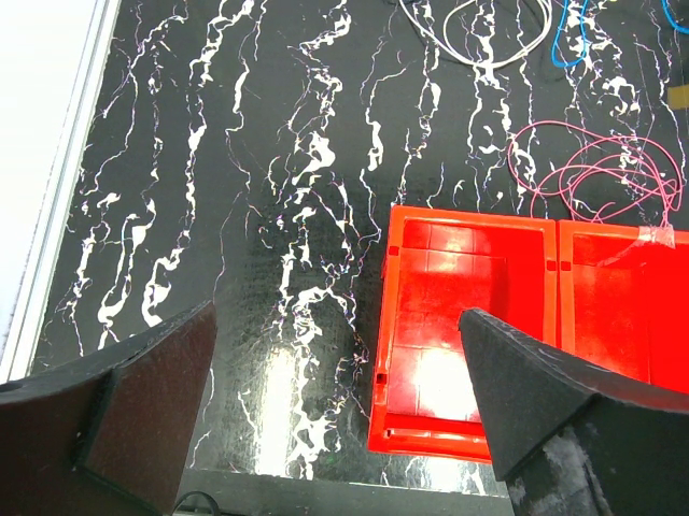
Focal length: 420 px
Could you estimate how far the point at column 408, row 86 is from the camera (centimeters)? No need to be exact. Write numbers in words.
Forty-two centimetres
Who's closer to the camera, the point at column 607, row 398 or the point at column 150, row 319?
The point at column 607, row 398
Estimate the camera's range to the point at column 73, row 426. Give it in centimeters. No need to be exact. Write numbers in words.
Seven centimetres
